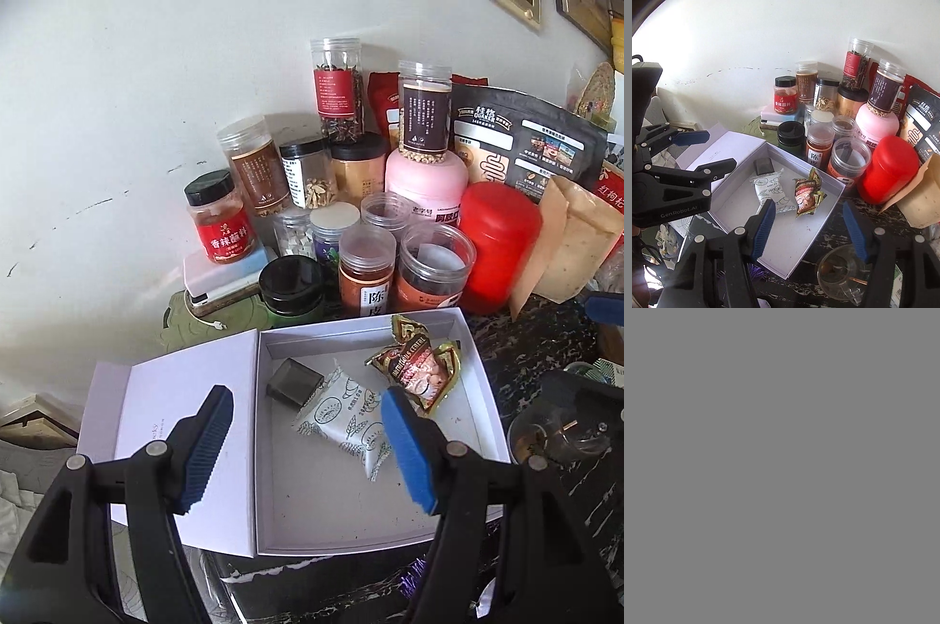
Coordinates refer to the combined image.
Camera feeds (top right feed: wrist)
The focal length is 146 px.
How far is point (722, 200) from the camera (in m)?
0.29
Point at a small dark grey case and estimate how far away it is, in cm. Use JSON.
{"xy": [763, 164], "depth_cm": 34.0}
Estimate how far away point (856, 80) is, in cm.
31.2
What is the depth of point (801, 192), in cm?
28.5
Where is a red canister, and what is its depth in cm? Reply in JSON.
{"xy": [890, 168], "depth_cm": 23.5}
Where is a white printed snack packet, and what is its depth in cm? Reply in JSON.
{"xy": [772, 189], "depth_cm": 28.7}
